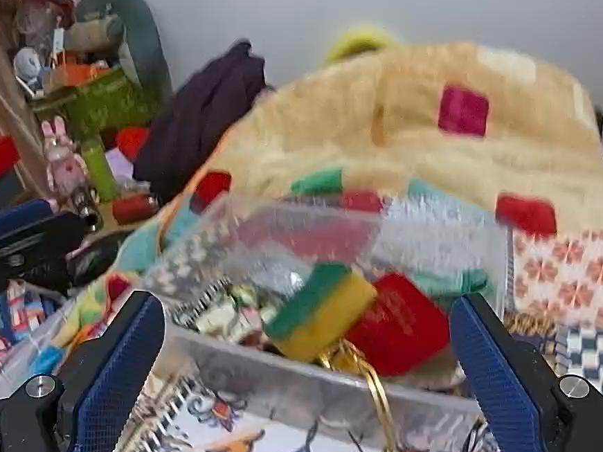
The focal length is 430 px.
Q: Where in the image can you see a beige fleece blanket?
A: [455, 147]
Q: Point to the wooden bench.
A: I don't see the wooden bench anywhere in the frame.
Q: At which pixel can you see a yellow-and-green sponge, and how far away, in cm?
A: [320, 310], 24.5 cm
Q: Where in the image do you see the dark garment, and how far from the camera (in cm)?
A: [206, 113], 92.7 cm
Q: Find a red pouch and give the pixel.
A: [403, 320]
